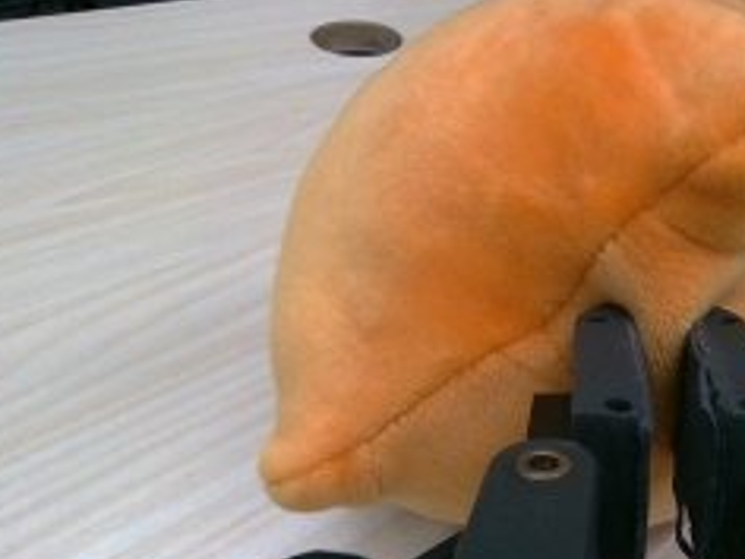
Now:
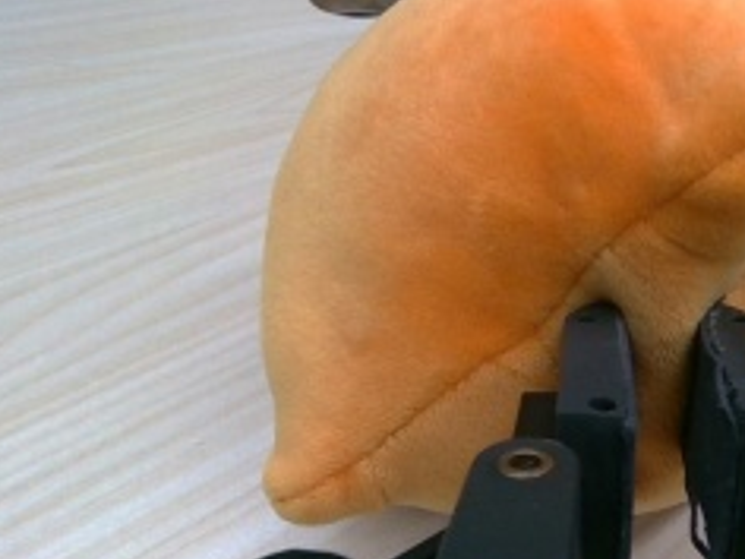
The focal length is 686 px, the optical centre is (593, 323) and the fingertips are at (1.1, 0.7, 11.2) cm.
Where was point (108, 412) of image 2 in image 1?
[104, 443]
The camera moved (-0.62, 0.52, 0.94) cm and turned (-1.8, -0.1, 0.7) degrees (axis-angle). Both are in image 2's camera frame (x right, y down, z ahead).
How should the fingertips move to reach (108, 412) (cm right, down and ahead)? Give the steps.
In image 1: (104, 443)
Lens distortion: small
With the camera's turn undone = (104, 443) rotated by (1.8, 0.1, -0.7) degrees = (110, 427)
Shift in y = 427 - 412 = 15 px
Pixels from centre = 427 - 323 = 104 px
Depth = (focal length · move down - pixels from centre · move ahead) / shift = (686 · 0.52 - 104 · 0.94) / 15 = (356.72 - 97.76) / 15 = 258.96 / 15 = 17.3 cm
Right of the camera ≈ -12.4 cm
Down from the camera ≈ 2.3 cm
From the fingertips = (right, down, depth) - fingertips = (-12.4, 2.3, 17.3) - (1.1, 0.7, 11.2) = (-13.5, 1.6, 6.1) cm
If I closed now, would that point be between the fingertips? no
